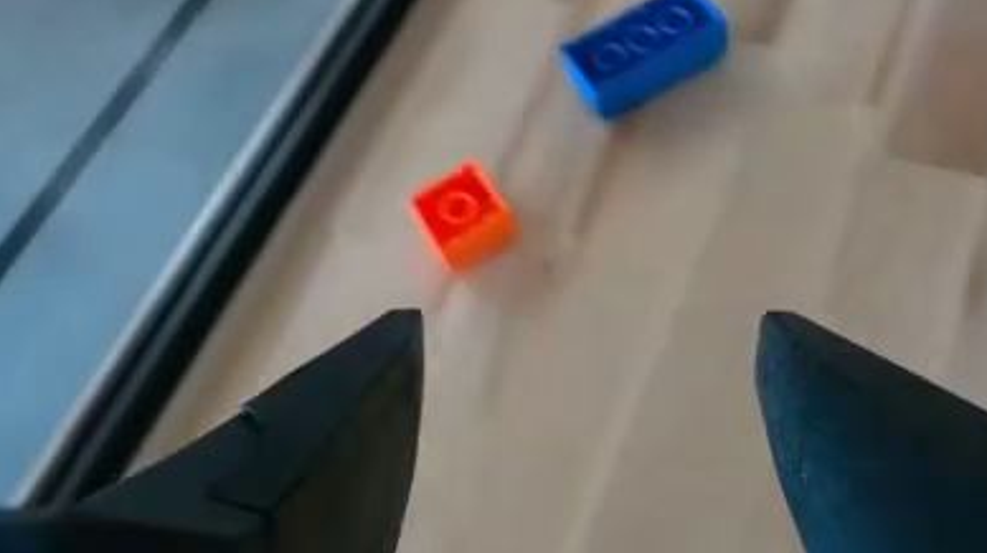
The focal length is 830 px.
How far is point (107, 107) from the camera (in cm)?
180.6
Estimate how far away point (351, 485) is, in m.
0.08
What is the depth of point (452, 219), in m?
0.33
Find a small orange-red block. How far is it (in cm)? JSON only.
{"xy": [468, 224], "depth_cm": 32.2}
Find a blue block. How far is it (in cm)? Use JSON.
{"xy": [655, 46], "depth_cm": 34.0}
